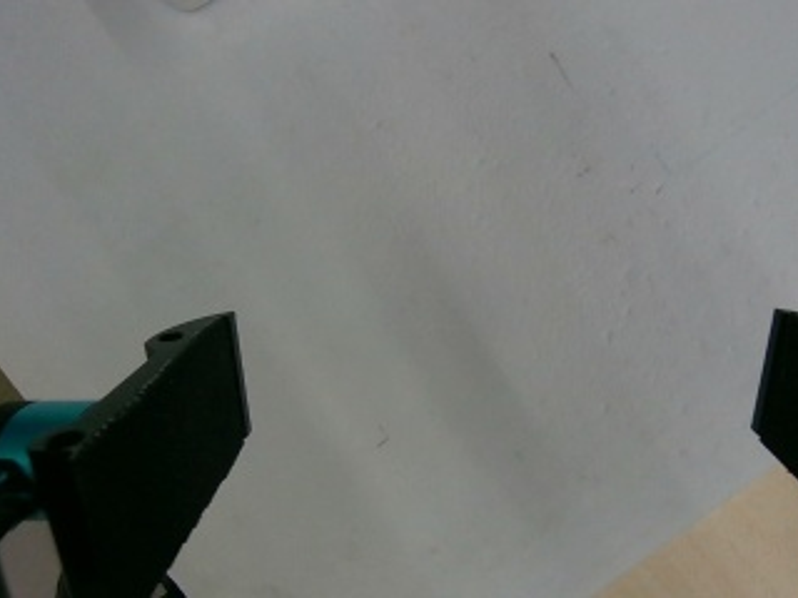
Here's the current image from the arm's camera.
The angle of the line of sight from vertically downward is 4 degrees.
